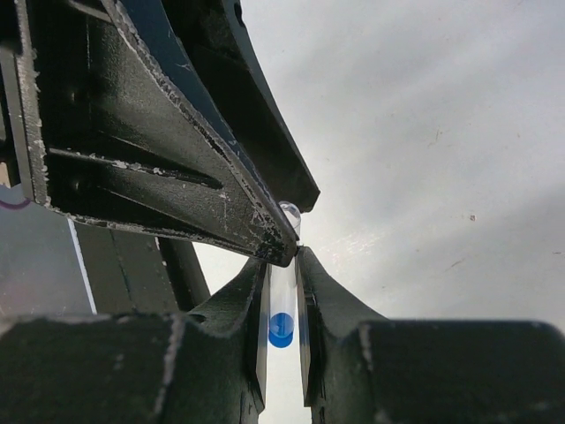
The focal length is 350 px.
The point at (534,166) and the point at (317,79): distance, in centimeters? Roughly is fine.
Straight line: 19 cm.
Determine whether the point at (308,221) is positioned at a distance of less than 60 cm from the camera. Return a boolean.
true
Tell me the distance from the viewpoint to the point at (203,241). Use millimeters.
Close to 119 mm.
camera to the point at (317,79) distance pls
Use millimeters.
About 317 mm from the camera.
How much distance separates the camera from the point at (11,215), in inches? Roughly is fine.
Depth: 20 in.
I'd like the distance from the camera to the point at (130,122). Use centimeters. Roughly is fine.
Looks like 10 cm.
